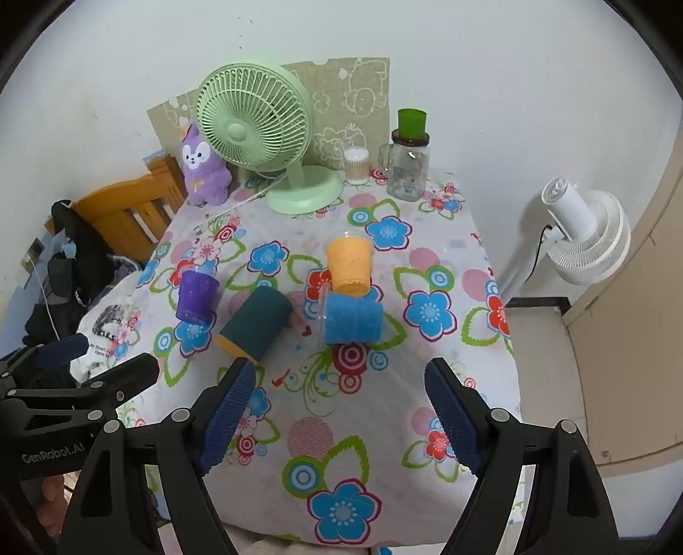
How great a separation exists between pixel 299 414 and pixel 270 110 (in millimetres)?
414

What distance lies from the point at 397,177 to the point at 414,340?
1.050 ft

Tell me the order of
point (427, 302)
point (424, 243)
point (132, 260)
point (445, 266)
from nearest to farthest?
point (427, 302) → point (445, 266) → point (424, 243) → point (132, 260)

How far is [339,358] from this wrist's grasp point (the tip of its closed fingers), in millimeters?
224

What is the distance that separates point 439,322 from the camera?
0.361m

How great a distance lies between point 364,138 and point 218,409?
620 mm

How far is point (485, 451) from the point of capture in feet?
0.197

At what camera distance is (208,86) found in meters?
0.272

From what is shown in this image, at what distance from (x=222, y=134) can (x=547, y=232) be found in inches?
30.00

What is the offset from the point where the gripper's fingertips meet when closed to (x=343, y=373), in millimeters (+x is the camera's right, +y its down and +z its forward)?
(4, 70, 205)

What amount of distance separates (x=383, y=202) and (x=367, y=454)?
18.12 inches

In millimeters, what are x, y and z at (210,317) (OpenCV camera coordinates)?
(-217, 42, 402)

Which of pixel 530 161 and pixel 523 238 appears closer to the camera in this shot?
pixel 530 161

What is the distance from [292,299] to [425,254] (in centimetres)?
23.6

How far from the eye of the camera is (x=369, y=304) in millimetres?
326

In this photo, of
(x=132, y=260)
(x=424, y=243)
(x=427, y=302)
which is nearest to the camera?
(x=427, y=302)

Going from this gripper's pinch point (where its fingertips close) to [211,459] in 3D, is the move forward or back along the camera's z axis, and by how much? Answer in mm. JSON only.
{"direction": "back", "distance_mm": 65}

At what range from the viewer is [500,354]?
322 millimetres

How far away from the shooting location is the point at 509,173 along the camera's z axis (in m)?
0.559

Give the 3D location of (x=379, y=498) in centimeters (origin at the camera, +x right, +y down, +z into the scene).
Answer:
(4.8, 24.4, 23.9)

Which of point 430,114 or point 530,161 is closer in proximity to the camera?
point 430,114

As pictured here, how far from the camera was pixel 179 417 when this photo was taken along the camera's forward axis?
6.9 centimetres

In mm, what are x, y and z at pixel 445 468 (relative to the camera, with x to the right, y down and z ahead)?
(129, 215, 249)

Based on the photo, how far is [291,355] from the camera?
1.164 feet

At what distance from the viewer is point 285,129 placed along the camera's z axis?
0.330m

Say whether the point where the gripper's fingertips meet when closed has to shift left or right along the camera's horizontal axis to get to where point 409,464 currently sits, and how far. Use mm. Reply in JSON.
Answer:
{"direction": "right", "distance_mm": 83}

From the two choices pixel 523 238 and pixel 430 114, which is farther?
pixel 523 238
